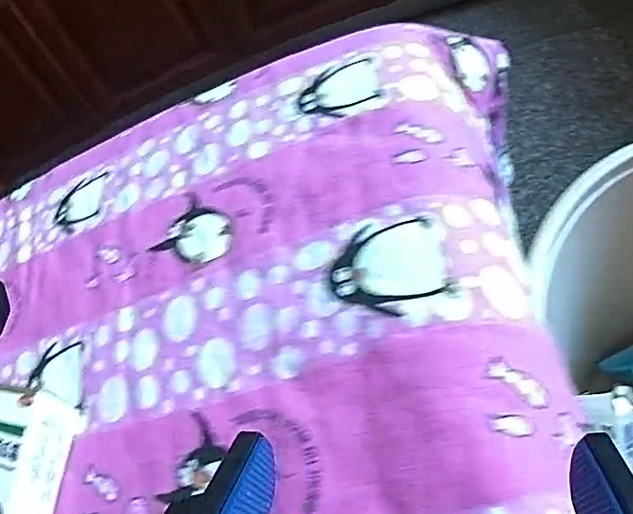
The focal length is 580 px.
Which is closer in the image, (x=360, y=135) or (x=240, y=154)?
(x=360, y=135)

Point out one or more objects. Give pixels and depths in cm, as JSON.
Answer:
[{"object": "cloth", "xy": [316, 309], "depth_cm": 24.3}]

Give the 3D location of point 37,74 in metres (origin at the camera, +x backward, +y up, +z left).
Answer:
(-1.260, 0.450, 0.697)

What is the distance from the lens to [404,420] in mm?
194

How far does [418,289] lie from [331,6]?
116.5 cm

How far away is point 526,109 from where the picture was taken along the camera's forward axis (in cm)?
100.7

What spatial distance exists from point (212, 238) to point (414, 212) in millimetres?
108

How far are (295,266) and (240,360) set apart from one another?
0.162 ft

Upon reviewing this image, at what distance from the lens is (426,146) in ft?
0.901

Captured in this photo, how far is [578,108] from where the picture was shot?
3.158 feet

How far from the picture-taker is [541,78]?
40.95 inches

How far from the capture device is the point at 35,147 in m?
1.419

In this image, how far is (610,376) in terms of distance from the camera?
0.452 meters

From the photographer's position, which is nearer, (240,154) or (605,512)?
(605,512)

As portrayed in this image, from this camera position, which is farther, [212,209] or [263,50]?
[263,50]

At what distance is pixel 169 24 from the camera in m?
1.224

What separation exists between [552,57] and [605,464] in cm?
114.8

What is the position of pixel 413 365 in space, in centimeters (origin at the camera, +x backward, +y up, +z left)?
(-20.6, -3.9, -3.5)
